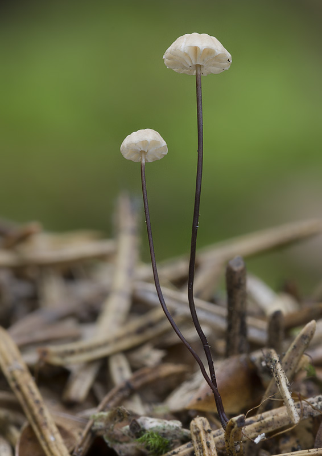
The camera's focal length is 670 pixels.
Seen from the camera, the mushroom near <197, 64> lies at a depth of 0.046 m.
For the mushroom cap near <197, 55> versus the point at <199, 286>, the deeper object is the point at <199, 286>.
The z-distance from the camera to the mushroom stem near <193, 247> is 0.044 m.
By my estimate, the point at <194, 55> is 0.045 m from the camera.
In this image, the depth of the brown dead leaf near <231, 387> is roughly 0.048 m.
